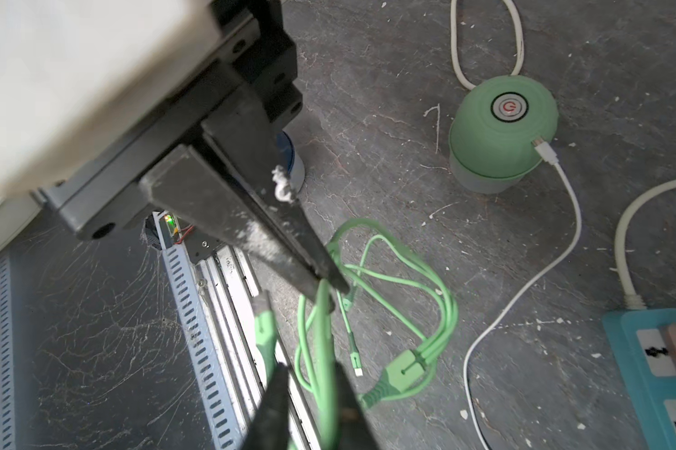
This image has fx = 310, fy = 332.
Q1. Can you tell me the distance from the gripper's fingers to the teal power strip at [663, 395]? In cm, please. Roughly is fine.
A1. ~34 centimetres

